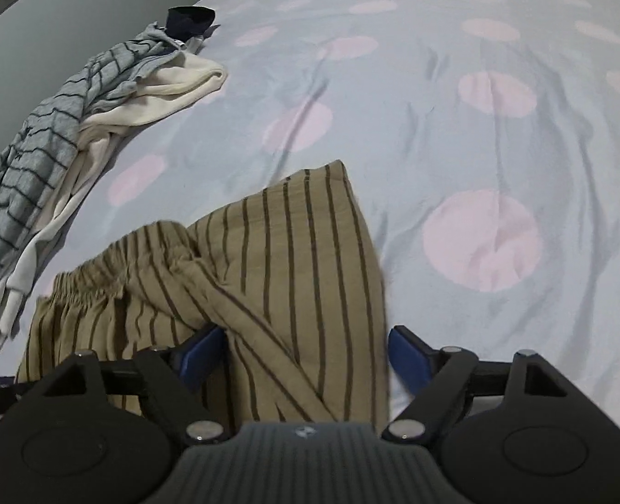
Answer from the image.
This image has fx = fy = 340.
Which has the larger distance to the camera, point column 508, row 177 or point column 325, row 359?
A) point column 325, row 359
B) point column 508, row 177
B

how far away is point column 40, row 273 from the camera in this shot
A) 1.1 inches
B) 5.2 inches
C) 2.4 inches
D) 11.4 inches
D

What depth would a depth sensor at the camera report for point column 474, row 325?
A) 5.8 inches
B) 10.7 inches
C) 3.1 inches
A

